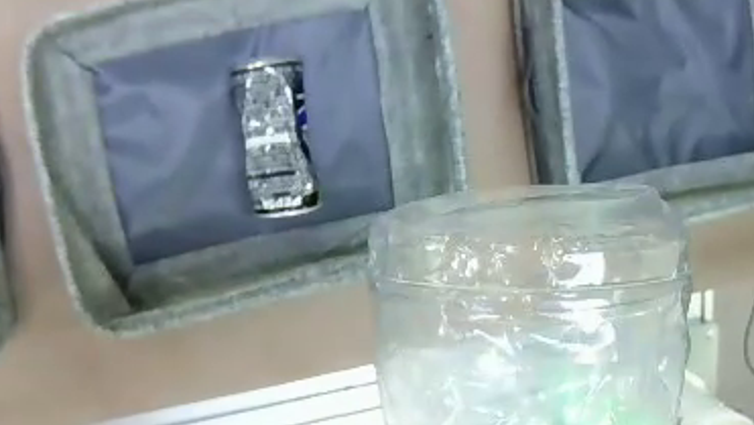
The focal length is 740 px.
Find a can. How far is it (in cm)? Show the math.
Location: (267, 86)
Edge pixels: (264, 60), (285, 214)
Span in pixels = sqrt((285 - 264)**2 + (214 - 60)**2) = 155 px
True span ~ 10.9 cm
Depth = focal length * true span / span in pixels = 740 * 10.9 / 155 = 52.0 cm
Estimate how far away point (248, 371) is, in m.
0.586
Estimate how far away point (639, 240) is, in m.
0.100
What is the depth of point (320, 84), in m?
0.530
